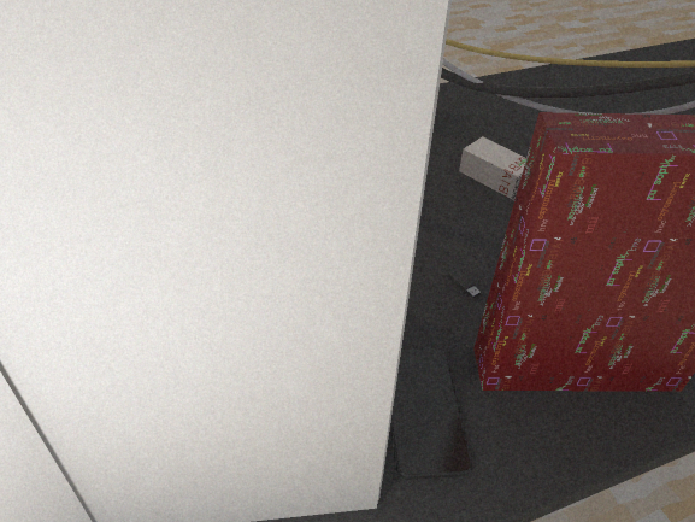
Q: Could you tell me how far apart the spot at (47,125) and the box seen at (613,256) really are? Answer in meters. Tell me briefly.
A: approx 0.420 meters
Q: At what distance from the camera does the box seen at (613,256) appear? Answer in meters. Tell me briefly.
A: 0.499 meters, roughly.
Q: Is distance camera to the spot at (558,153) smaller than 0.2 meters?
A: No
